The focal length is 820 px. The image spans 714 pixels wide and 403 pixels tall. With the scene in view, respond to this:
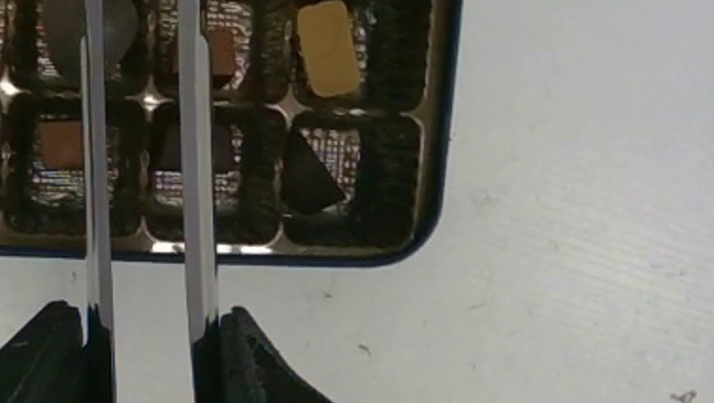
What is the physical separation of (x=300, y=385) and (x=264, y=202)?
0.163 m

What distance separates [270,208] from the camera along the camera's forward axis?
26.2cm

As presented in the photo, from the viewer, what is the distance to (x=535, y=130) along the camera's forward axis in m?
0.336

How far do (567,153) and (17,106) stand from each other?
0.212 metres

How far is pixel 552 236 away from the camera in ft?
1.126

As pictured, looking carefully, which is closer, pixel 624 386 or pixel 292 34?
pixel 292 34

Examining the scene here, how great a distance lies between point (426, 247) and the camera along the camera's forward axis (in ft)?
1.073

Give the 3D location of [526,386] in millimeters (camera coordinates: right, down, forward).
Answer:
(65, 75, 346)

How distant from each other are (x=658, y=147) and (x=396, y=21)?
0.461ft

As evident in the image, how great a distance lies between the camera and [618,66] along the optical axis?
34.5 centimetres

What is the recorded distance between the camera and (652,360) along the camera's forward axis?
1.189 ft

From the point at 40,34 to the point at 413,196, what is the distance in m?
0.127

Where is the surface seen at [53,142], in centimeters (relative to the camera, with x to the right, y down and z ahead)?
(-9.3, -1.9, 24.0)

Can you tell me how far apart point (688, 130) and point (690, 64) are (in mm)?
26

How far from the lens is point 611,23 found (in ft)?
1.123

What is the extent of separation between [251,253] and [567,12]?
0.545 ft

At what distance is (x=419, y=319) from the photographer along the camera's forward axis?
329mm

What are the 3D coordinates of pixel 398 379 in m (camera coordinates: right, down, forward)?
(0.015, 0.070, 0.328)

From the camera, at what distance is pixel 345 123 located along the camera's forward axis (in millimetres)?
265
